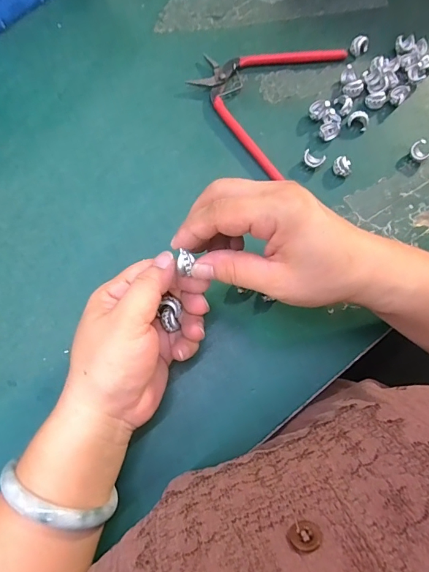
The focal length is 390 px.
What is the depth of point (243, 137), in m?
0.350
